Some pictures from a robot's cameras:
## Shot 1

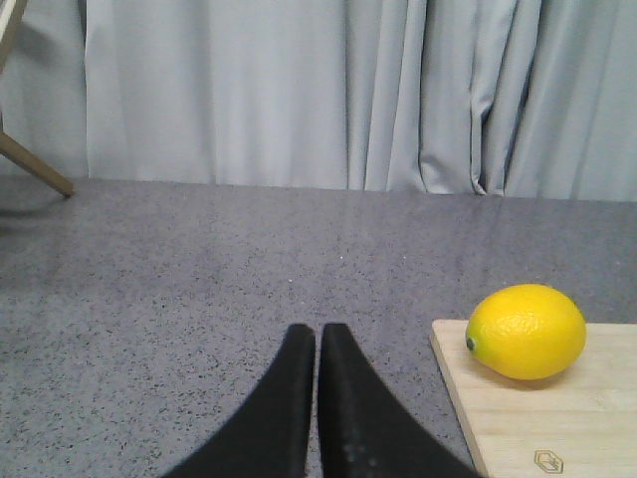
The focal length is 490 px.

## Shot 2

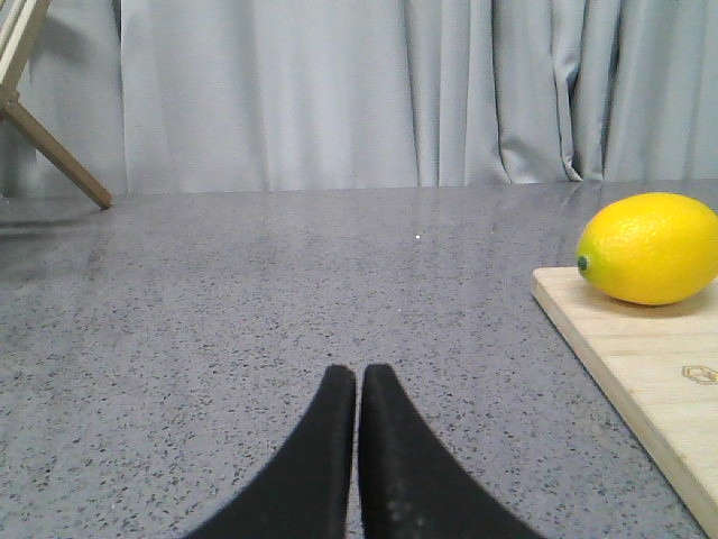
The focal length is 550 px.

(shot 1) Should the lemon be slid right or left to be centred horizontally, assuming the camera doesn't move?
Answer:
left
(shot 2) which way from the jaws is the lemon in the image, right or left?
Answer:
right
